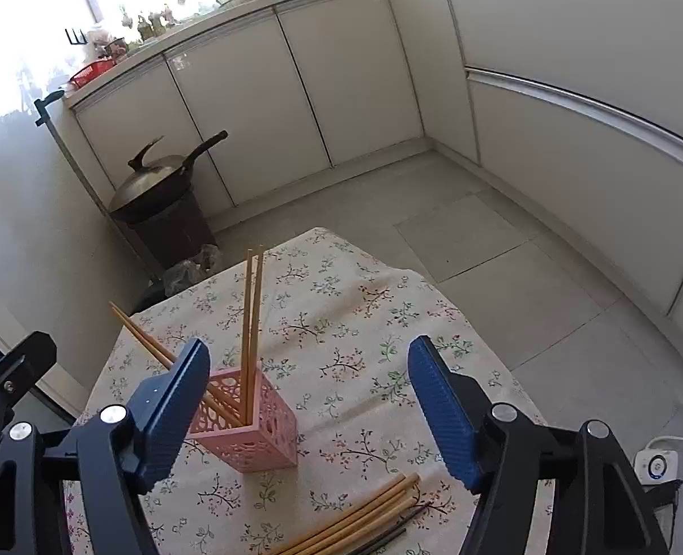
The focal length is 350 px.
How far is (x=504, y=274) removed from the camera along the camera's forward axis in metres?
0.777

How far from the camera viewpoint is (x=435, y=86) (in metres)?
1.014

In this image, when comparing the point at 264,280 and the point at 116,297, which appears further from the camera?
the point at 116,297

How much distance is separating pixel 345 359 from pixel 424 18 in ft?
3.273

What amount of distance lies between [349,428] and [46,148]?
1078 millimetres

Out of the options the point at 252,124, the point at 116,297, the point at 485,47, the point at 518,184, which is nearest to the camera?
the point at 485,47

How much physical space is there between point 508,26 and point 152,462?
0.859 m

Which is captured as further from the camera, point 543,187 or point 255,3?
point 255,3

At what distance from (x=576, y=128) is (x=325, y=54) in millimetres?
856

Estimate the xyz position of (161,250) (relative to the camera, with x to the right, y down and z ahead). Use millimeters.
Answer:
(-584, -84, 1025)

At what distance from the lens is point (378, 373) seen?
38.6cm

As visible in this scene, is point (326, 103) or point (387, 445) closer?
point (387, 445)

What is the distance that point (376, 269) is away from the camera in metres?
0.550

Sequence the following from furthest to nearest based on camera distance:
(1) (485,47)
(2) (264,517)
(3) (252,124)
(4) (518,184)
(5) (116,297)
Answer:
1. (3) (252,124)
2. (5) (116,297)
3. (4) (518,184)
4. (1) (485,47)
5. (2) (264,517)

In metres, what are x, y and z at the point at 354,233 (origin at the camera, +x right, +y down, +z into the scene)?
(0.042, -0.138, 1.081)

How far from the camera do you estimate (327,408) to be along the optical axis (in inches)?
14.65

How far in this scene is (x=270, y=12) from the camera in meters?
0.883

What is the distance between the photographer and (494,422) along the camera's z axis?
0.077m

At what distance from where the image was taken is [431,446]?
1.008 feet

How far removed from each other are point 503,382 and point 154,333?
0.534 metres

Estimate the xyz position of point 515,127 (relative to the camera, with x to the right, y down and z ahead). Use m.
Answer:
(0.442, -0.361, 0.733)

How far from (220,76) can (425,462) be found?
118.4cm

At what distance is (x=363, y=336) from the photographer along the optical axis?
44.0cm
